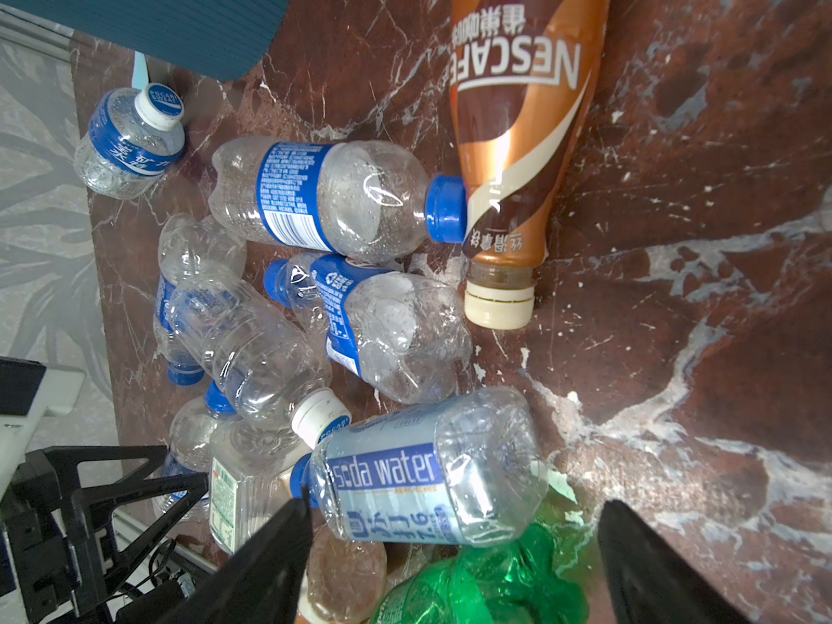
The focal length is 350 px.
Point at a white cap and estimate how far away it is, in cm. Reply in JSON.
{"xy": [496, 308], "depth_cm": 15.4}
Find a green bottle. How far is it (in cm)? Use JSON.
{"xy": [499, 583], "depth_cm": 14.8}
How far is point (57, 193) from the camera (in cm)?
58.4
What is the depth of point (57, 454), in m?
0.282
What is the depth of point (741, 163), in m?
0.130
